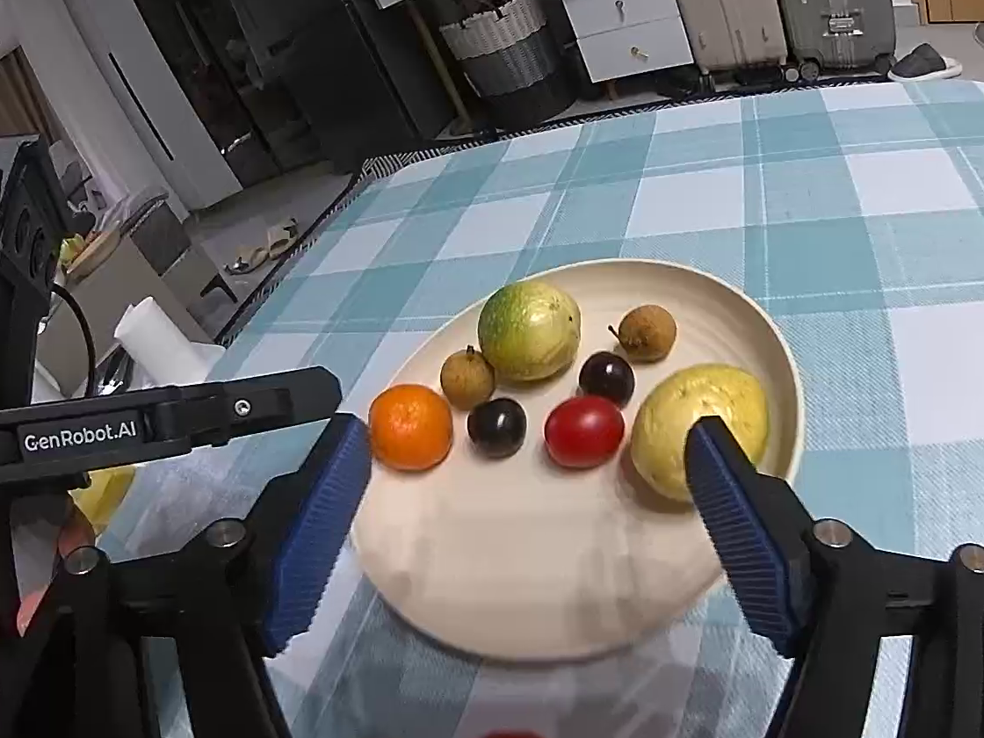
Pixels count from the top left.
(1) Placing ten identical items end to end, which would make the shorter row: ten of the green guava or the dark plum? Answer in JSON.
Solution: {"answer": "the dark plum"}
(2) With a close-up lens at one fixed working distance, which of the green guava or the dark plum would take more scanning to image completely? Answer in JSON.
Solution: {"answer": "the green guava"}
